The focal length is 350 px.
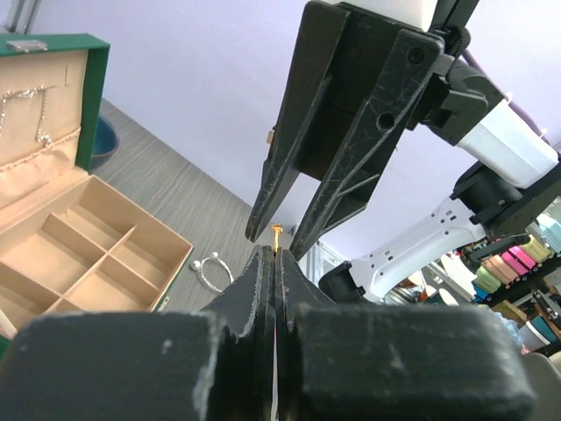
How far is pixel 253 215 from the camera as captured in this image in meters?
0.171

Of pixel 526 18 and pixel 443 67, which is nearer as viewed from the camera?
pixel 443 67

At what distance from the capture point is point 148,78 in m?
0.711

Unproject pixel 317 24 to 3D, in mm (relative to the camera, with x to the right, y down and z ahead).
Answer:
(18, -95, 173)

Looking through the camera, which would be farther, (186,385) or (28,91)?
(28,91)

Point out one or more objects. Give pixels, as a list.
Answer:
- chain (27, 93)

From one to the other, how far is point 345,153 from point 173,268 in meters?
0.395

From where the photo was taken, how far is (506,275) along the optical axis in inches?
154.91

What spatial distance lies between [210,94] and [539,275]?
4.357 meters

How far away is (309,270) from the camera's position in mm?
769

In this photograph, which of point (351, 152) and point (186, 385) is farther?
point (351, 152)

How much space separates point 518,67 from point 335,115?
627 millimetres

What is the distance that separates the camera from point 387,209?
2.702 ft

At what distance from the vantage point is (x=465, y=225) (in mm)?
465

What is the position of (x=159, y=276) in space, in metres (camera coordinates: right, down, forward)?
(-0.172, 0.091, 0.483)

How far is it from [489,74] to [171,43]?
0.615 metres

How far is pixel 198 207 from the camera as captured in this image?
0.663 meters

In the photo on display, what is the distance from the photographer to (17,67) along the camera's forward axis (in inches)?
11.43
